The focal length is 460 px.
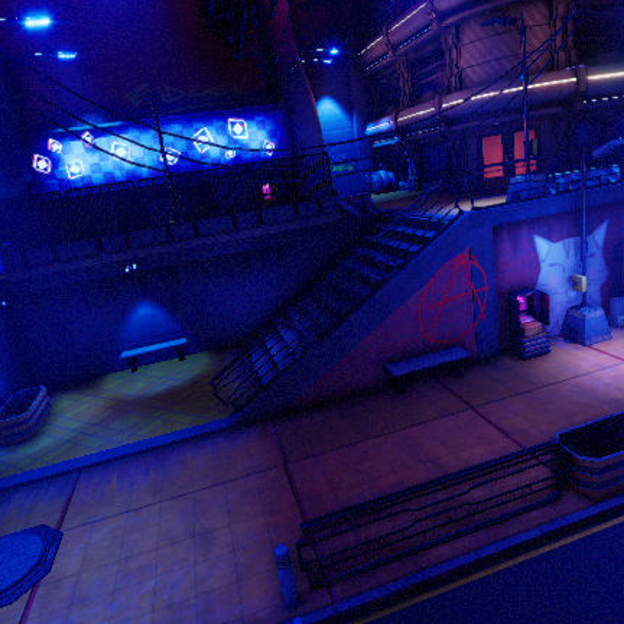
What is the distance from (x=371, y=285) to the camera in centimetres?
1540

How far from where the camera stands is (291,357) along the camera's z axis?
613 inches

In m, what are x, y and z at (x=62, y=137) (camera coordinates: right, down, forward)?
(-11.62, -8.16, 21.09)

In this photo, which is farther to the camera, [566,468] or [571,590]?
[566,468]

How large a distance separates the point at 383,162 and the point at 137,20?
676 inches

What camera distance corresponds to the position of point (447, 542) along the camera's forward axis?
27.2ft

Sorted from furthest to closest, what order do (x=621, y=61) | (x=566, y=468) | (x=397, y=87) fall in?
(x=397, y=87) > (x=621, y=61) > (x=566, y=468)

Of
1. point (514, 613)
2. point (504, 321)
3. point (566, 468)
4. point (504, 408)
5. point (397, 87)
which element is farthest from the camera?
point (397, 87)

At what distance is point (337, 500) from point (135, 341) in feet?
37.6

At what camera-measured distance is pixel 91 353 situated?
17.7 m

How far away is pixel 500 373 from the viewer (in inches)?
538

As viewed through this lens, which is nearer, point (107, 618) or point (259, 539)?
point (107, 618)

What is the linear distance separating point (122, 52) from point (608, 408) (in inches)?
950

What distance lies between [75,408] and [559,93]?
22.4 m

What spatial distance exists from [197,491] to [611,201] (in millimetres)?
14731

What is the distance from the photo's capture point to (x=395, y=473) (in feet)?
33.6

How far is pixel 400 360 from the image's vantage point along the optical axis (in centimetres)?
1392

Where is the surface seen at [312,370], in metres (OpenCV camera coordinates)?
(0.02, 1.61, 13.19)

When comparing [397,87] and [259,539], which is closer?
[259,539]

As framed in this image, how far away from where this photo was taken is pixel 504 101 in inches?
764

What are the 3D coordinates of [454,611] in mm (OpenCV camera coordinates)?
(2159, 4515, 7316)

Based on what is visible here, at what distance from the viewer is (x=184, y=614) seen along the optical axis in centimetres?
777

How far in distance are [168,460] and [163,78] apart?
18671mm
